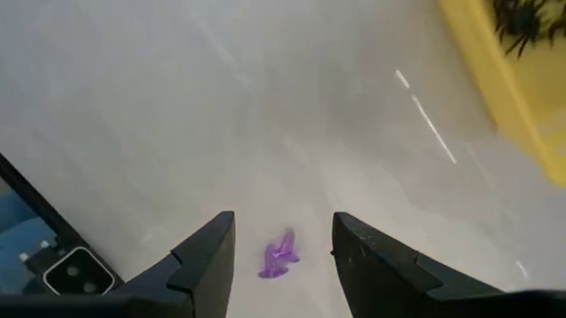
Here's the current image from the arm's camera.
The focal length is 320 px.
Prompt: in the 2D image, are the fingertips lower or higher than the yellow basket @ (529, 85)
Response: Lower.

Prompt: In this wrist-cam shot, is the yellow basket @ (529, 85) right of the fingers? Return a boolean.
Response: True

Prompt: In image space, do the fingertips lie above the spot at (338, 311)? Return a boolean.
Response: True.

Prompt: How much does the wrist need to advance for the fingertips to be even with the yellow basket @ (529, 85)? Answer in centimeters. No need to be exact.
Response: About 10 cm.

